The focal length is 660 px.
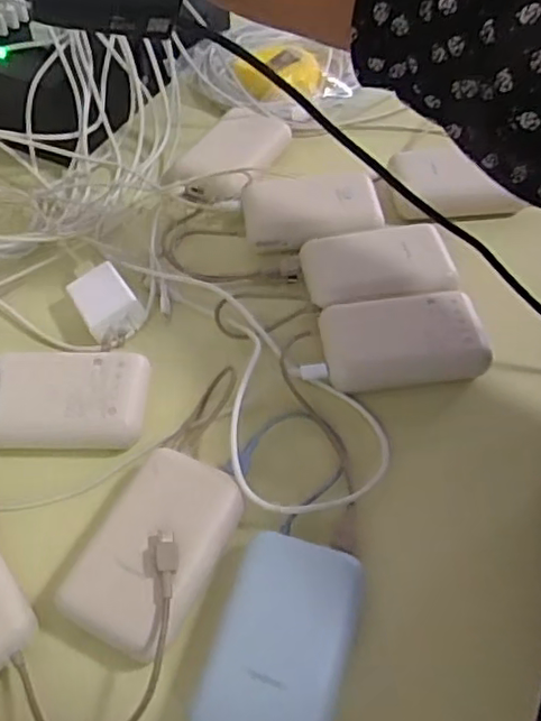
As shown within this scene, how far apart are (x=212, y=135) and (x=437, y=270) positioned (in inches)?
8.93

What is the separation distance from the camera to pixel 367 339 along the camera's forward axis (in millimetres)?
423

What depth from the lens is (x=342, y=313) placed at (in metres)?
0.436

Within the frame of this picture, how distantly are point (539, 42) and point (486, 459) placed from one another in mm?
228

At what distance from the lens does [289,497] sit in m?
0.384

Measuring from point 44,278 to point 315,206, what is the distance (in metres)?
0.208

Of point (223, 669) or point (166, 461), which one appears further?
point (166, 461)

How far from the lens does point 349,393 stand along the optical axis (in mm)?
420

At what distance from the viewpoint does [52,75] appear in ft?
1.674

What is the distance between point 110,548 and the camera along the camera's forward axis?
337 millimetres

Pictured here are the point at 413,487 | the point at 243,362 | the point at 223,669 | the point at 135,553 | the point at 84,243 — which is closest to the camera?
the point at 223,669

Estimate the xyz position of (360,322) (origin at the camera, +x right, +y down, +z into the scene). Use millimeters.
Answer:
(59, -25, 432)

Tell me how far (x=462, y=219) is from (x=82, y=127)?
1.036 ft

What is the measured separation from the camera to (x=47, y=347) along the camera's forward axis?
1.496ft

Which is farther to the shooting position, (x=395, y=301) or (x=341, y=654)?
(x=395, y=301)

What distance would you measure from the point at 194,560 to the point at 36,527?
0.104m

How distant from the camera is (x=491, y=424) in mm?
409

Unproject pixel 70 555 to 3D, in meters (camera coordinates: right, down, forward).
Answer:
(-0.110, 0.107, 0.364)

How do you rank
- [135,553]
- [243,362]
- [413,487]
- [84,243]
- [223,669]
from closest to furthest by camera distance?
[223,669] → [135,553] → [413,487] → [243,362] → [84,243]

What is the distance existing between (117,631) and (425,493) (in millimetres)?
186

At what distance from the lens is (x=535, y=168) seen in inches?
12.84

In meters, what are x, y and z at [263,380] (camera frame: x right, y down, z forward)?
(-0.005, 0.013, 0.431)

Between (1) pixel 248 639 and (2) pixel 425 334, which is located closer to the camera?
(1) pixel 248 639
